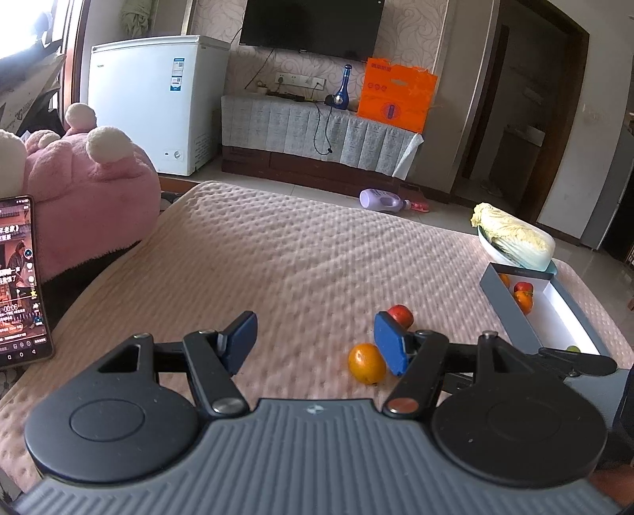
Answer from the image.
The nearer to the camera, of the surface at (536, 163) and the pink plush toy at (91, 190), is the pink plush toy at (91, 190).
The nearer to the camera, of the surface at (146, 210) and the surface at (470, 170), is the surface at (146, 210).
The nearer to the camera, of the surface at (277, 229) and the surface at (508, 184), is the surface at (277, 229).
The surface at (537, 248) sits 46 cm from the camera.
From the lens, the surface at (541, 294) is about 43 cm away.
